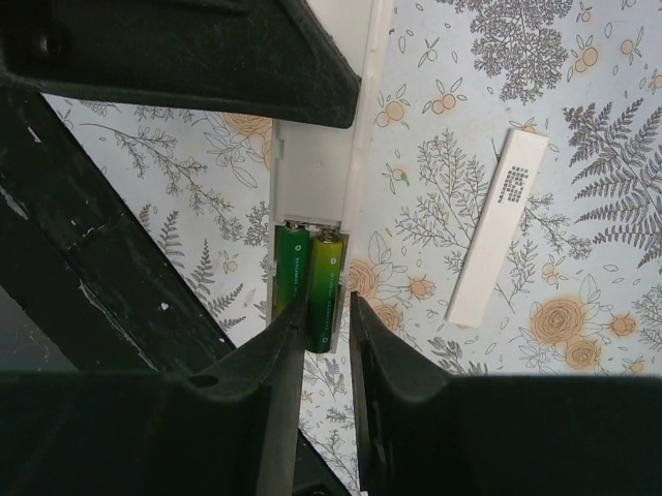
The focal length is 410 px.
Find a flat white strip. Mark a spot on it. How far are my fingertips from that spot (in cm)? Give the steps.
Where the fingertips would meet: at (327, 304), depth ≈ 14.9 cm
Flat white strip: at (495, 244), depth ≈ 30.2 cm
Ahead = object depth − fingertip depth = 30.2 − 14.9 = 15.3 cm
Right of the fingertips ≈ 12.4 cm
Down from the fingertips ≈ -2.5 cm
Distance = √(ahead² + right² + down²) = √(15.3² + 12.4² + (-2.5)²) = 19.9 cm
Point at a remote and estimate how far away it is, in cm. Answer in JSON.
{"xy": [310, 176], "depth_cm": 12.2}
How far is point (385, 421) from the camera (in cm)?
6.2
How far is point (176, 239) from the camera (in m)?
0.299
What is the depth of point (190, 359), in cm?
33.5
